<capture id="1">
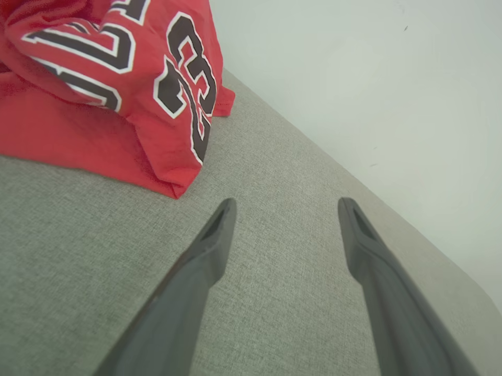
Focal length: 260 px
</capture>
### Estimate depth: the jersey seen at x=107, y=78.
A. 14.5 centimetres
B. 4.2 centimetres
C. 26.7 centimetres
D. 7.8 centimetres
A

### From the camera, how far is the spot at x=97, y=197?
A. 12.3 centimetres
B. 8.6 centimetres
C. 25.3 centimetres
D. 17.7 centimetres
D

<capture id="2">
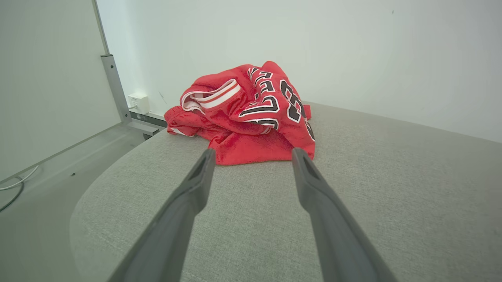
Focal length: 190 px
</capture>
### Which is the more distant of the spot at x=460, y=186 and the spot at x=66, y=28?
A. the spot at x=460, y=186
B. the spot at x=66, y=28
B

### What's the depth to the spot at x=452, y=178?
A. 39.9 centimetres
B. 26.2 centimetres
B

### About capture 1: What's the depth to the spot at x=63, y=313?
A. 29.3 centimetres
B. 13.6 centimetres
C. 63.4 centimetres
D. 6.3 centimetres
B

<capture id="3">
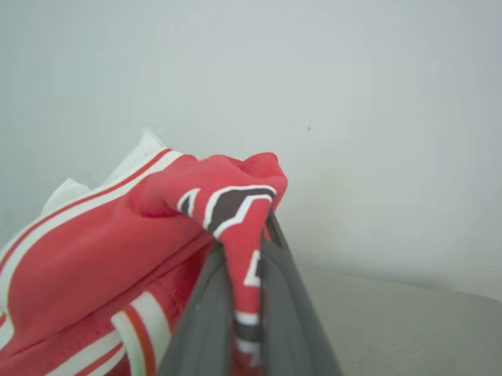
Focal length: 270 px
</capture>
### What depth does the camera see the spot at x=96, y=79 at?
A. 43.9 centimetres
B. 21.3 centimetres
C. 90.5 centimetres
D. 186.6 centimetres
A

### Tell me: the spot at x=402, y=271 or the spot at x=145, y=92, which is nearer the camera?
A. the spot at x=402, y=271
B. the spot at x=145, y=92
B

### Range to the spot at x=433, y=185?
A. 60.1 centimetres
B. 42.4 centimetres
A

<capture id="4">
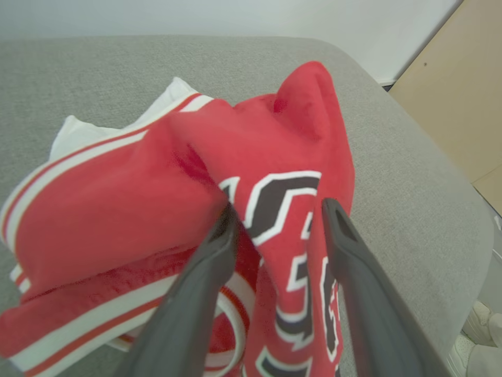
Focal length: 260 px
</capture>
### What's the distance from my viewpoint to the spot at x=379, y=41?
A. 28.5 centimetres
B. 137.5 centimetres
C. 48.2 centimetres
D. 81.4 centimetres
D

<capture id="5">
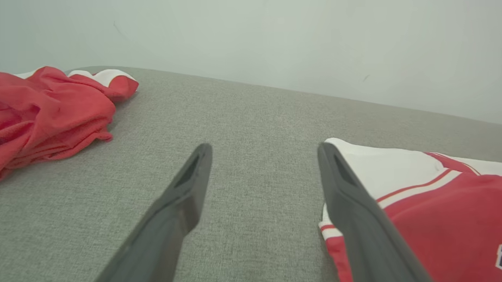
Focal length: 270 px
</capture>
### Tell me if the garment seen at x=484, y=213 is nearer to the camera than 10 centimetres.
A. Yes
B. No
B

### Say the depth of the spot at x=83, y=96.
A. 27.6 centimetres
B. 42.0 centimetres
A

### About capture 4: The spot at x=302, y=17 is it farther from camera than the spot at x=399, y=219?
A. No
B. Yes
B

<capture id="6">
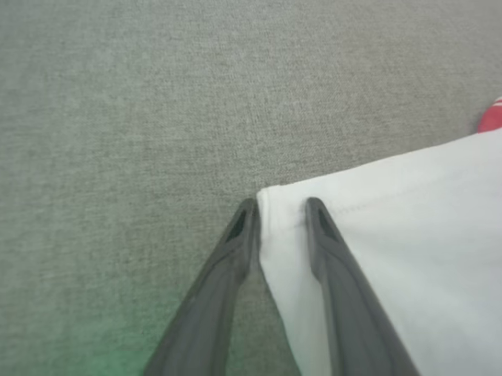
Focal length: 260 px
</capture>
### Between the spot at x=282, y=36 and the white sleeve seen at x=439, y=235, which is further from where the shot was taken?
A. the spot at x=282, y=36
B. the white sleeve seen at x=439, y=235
A

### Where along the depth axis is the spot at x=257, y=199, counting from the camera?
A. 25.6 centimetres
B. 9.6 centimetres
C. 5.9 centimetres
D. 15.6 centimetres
B

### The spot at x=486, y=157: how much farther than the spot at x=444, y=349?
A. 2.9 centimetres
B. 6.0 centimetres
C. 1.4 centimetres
A

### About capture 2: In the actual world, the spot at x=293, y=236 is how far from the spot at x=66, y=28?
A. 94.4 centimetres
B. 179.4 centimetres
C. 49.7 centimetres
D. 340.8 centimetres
A

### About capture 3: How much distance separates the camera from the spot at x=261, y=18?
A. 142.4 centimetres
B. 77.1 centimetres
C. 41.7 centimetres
C

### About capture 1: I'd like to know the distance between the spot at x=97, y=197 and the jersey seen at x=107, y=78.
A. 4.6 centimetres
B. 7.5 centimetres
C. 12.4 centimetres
B

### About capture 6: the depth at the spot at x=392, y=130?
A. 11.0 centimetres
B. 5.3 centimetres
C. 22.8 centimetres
A

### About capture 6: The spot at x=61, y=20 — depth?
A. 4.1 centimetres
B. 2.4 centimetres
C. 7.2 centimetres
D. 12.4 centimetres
D

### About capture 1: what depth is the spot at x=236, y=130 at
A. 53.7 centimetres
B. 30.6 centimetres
B

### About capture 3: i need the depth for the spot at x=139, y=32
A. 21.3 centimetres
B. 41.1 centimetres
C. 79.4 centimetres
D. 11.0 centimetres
B

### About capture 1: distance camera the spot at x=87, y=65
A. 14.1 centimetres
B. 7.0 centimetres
A

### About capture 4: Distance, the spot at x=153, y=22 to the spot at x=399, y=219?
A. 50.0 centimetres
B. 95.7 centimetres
A

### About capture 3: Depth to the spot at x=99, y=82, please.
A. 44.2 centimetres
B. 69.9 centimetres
A

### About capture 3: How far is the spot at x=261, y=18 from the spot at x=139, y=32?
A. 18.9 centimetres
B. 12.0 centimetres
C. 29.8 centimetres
A

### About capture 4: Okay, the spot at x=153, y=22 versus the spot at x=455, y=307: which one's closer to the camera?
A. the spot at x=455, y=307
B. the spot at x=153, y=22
A

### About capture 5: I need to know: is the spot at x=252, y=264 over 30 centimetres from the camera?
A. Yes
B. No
B

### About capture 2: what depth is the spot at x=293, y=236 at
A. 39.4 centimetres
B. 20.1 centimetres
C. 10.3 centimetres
B

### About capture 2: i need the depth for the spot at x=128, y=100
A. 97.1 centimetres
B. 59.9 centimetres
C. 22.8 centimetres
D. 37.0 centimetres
A

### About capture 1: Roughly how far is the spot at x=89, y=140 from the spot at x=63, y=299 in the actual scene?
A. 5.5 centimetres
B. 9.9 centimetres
B

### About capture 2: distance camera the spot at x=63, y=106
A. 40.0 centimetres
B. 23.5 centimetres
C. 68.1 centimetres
C

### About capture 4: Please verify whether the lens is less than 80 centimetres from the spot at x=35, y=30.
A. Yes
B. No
A

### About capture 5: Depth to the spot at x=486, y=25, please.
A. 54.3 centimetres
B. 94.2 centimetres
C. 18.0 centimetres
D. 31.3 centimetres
A

